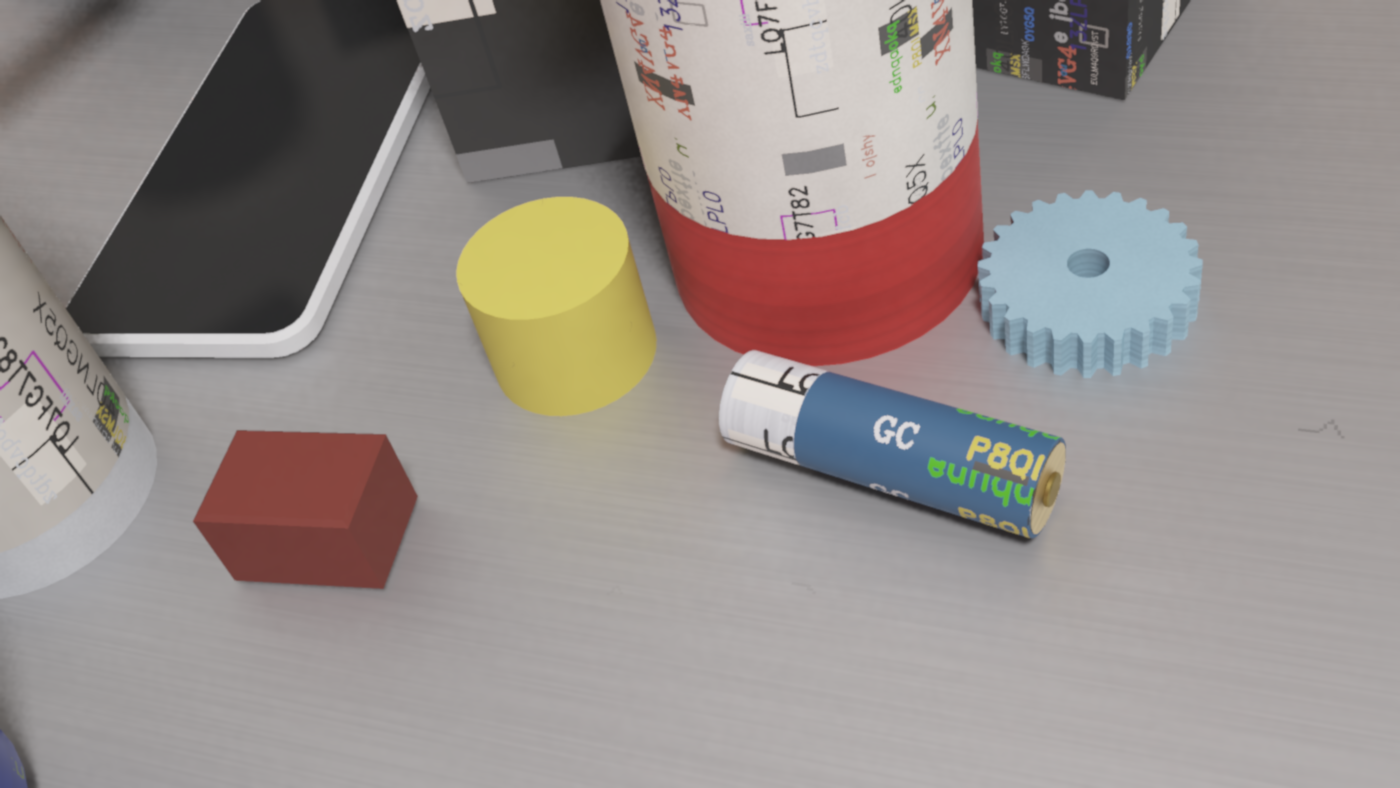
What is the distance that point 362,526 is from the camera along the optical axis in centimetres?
31.6

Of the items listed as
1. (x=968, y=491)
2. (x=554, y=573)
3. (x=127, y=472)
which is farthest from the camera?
(x=127, y=472)

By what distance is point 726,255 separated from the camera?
0.330 m

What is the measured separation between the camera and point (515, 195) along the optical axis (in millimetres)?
409

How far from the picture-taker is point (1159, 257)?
0.336 meters

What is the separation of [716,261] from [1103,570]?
4.14 inches

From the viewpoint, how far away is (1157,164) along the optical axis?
1.221 feet

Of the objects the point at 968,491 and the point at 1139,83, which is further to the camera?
the point at 1139,83

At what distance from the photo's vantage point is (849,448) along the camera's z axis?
12.17 inches

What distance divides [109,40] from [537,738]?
0.320 metres

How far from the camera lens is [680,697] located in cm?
29.6

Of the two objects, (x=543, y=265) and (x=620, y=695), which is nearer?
(x=620, y=695)

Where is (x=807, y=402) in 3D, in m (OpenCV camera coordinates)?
(0.022, 0.002, 0.314)

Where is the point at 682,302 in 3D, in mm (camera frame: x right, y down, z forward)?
(-4, -22, 370)

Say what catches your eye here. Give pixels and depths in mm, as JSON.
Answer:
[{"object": "gear", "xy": [1090, 283], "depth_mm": 334}, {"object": "block", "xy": [308, 508], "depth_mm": 314}]

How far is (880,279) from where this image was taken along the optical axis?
0.330 m

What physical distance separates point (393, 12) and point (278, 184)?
0.261 feet

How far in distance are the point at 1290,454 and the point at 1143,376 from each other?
0.035 meters
